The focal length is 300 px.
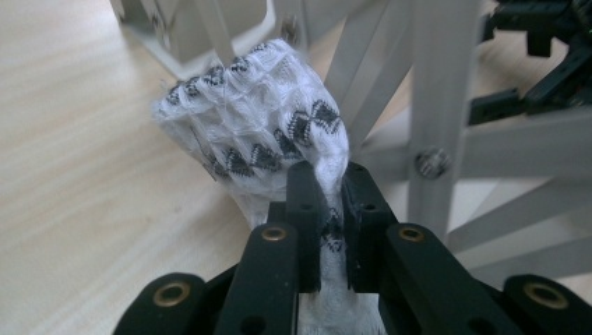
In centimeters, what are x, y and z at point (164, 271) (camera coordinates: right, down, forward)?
(-6.5, 5.1, 14.7)

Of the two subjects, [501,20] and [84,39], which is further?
[501,20]

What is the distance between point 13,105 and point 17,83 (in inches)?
0.70

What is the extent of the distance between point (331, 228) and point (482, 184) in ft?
0.571

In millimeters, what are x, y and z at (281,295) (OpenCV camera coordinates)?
(-3, 22, 53)

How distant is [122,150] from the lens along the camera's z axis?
0.574 ft

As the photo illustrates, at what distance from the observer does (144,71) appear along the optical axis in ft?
0.681

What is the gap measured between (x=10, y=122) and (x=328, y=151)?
7.48 inches

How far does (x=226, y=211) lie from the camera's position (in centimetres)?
16.9

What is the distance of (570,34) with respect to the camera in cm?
22.1

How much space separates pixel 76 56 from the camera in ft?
0.665

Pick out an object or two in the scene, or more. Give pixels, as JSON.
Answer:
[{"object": "bolt", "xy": [432, 164]}]

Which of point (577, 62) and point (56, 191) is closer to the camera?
point (56, 191)

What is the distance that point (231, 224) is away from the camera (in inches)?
6.52

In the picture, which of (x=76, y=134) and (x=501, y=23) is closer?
(x=76, y=134)

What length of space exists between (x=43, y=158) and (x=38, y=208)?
0.099ft

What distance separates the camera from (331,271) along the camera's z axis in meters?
0.085

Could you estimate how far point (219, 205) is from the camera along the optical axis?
0.170m
